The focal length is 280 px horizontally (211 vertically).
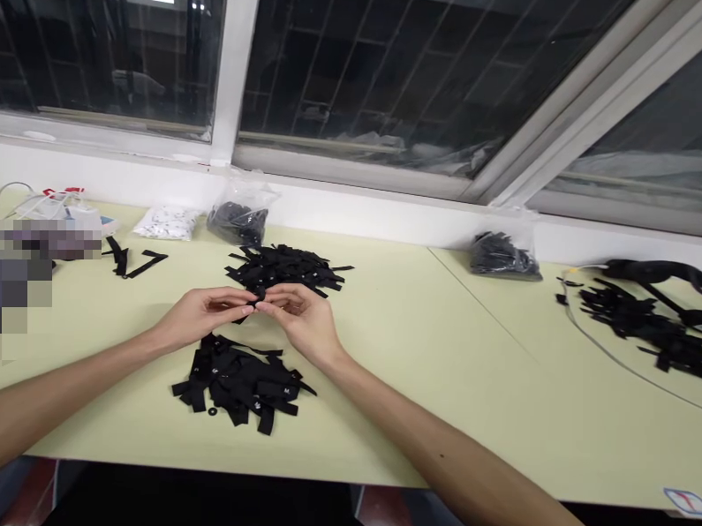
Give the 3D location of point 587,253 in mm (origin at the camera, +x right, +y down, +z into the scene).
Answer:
(581, -45, 988)

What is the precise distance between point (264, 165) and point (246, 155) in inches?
2.13

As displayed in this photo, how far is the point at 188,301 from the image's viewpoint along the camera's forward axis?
0.305m

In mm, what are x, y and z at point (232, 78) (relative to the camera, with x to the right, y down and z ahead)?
(-208, -458, 441)

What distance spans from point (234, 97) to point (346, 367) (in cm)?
62.9

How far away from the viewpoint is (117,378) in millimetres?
244

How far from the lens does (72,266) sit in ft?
1.120

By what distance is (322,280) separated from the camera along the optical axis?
1.745 ft

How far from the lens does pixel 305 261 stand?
1.803 feet

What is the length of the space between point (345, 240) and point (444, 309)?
287 millimetres

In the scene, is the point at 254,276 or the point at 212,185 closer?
the point at 254,276

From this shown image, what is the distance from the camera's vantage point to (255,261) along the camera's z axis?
1.676ft

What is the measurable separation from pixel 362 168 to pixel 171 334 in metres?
0.656

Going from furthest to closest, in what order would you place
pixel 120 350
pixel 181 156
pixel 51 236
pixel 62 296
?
pixel 181 156 > pixel 51 236 > pixel 62 296 > pixel 120 350

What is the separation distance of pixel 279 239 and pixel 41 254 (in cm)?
49.3

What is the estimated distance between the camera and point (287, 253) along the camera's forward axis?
0.558m

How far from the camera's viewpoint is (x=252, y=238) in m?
0.545

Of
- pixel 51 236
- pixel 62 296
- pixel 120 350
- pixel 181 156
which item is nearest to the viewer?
pixel 120 350

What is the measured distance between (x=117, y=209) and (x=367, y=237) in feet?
2.132

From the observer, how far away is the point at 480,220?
2.537 ft

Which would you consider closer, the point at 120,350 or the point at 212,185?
the point at 120,350

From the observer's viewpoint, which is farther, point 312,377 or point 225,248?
point 225,248

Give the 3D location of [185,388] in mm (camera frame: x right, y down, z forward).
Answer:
(-184, 193, 290)
